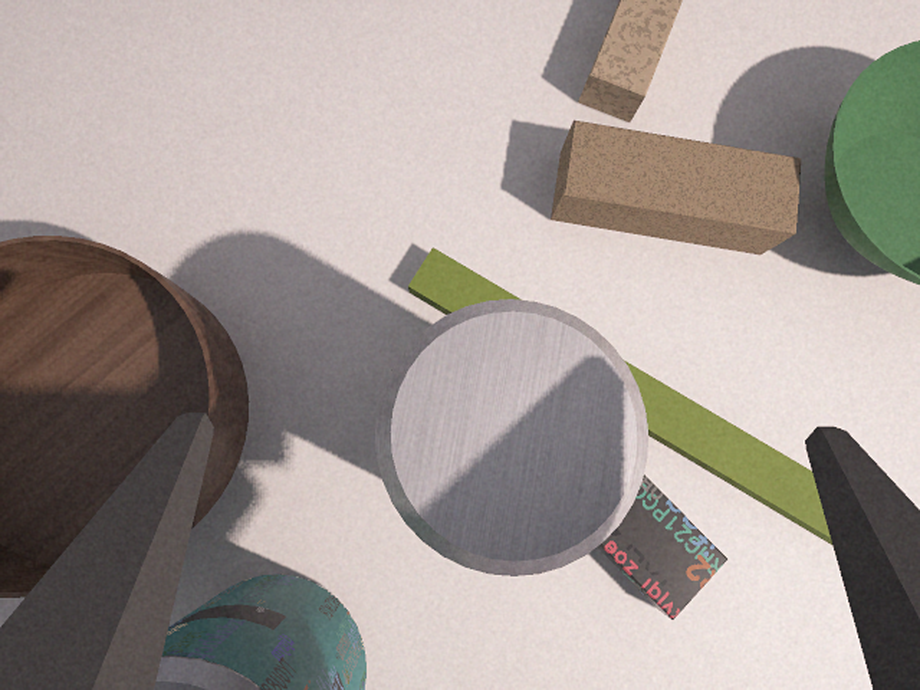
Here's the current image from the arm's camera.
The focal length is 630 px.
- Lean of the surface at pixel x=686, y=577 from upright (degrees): 90
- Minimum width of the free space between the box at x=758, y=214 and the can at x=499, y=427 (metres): 0.070
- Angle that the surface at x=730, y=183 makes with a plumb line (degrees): 90
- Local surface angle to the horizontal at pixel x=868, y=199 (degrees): 0
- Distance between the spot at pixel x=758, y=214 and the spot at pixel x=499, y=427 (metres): 0.173
